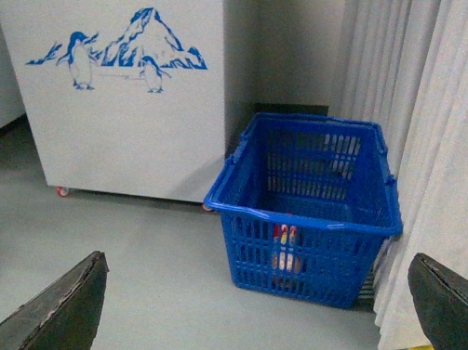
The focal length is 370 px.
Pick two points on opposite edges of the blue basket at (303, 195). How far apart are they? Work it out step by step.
Real span ≈ 33.2 cm
Edges: (207, 196), (400, 220)
Span in pixels = √((400 - 207)² + (220 - 196)²) = 194 px
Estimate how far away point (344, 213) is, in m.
0.990
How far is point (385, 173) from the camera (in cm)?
71.4
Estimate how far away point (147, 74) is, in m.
0.815
